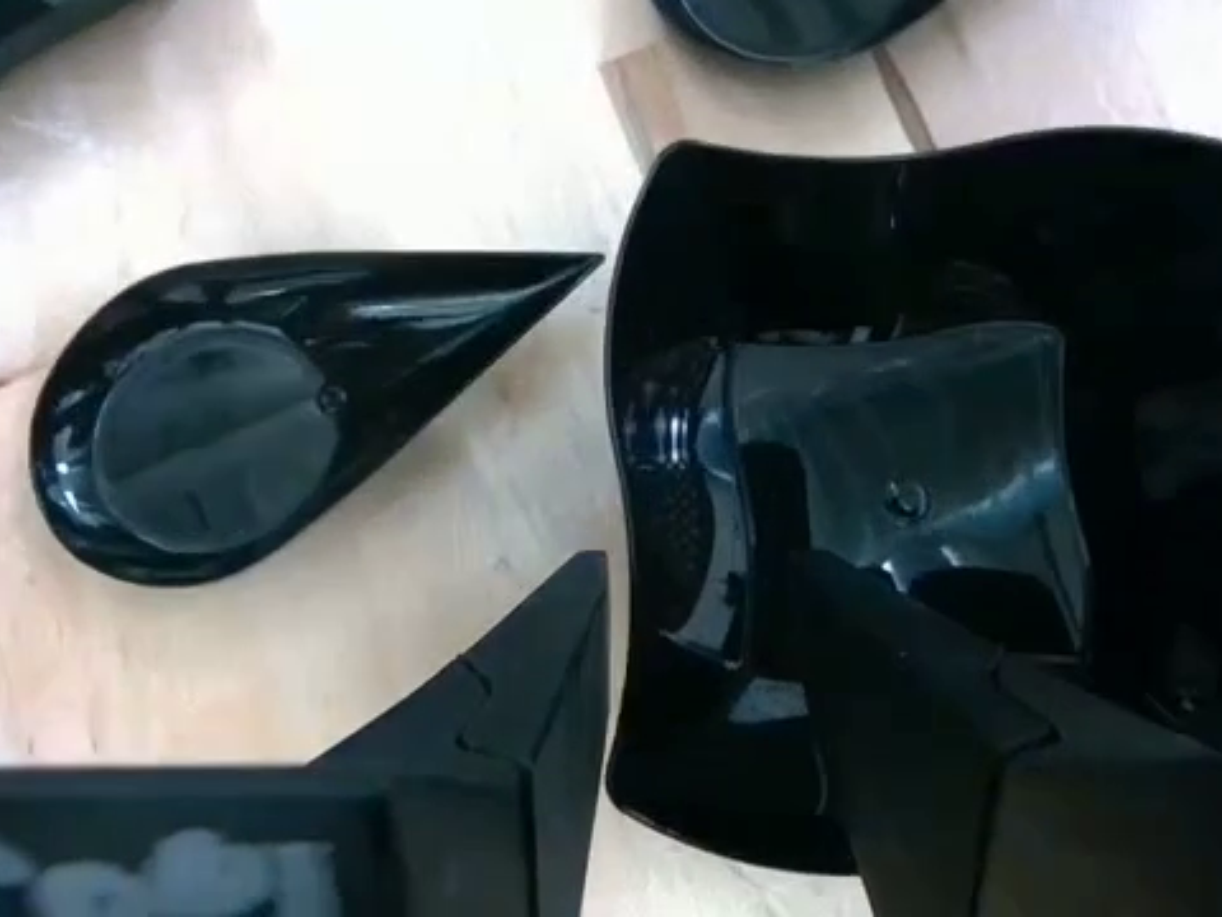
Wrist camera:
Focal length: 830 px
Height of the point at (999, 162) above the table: 3.4 cm.
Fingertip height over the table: 2.3 cm.
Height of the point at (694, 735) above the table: 2.7 cm.
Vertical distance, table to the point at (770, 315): 1.5 cm.
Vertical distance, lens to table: 13.4 cm.
